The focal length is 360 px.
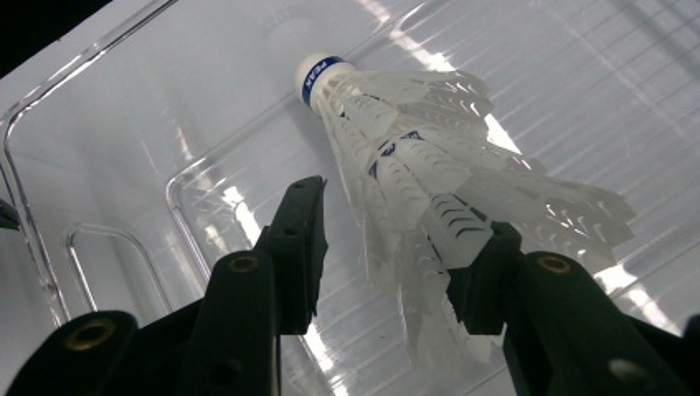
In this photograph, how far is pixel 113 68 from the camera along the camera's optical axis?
0.208 m

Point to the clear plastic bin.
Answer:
[108,165]

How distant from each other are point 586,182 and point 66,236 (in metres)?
0.254

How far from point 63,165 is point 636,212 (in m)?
0.281

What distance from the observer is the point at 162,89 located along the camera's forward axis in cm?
19.7

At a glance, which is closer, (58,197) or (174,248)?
(174,248)

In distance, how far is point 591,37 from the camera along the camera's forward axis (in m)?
0.158

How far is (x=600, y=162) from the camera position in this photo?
0.481 feet

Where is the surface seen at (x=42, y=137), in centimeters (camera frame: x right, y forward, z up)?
(-17.9, 20.7, 3.5)

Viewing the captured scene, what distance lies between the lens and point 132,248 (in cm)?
18.1

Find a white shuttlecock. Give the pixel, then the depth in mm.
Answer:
(413,155), 104 mm

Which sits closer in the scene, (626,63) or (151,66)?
(626,63)

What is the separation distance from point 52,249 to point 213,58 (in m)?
0.135

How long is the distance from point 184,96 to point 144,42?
0.160 ft

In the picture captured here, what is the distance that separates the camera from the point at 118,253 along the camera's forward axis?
0.598 feet

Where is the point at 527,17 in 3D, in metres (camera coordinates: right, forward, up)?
(0.083, 0.165, 0.084)

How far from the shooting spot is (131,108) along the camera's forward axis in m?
0.199

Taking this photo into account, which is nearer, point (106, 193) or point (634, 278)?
point (634, 278)

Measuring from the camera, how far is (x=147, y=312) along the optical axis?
172 mm
